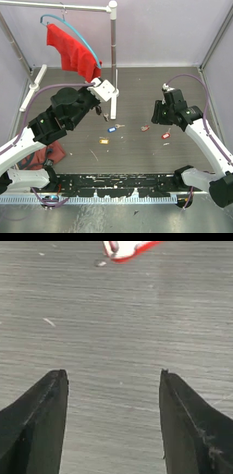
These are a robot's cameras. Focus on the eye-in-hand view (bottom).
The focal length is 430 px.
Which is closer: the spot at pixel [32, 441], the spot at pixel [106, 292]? spot at pixel [32, 441]
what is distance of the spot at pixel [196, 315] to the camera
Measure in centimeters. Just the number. 29.0
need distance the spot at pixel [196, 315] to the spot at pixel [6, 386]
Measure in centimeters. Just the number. 16.2
